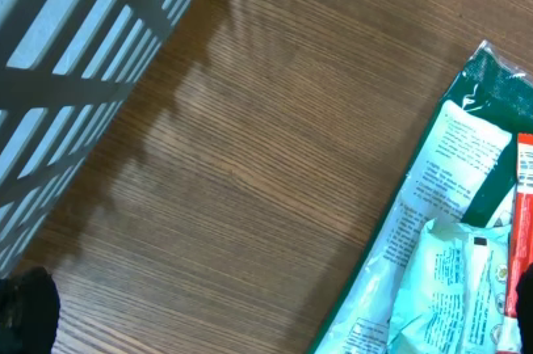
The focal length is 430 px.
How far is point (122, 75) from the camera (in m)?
0.222
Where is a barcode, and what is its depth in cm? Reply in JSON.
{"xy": [529, 152], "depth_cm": 27.8}
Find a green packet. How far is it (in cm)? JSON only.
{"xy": [498, 104], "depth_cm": 29.1}
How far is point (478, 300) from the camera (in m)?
0.271
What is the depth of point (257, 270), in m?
0.290
